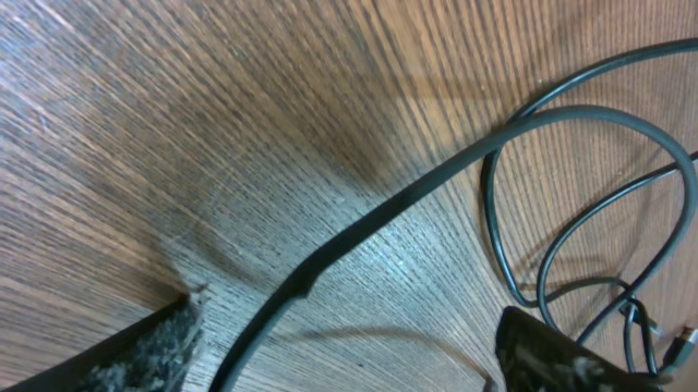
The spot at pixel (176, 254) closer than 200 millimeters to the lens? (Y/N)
Y
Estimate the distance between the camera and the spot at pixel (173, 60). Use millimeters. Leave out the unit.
67
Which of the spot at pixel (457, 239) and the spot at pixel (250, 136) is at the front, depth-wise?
spot at pixel (250, 136)
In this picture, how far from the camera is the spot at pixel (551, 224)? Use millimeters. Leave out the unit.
145
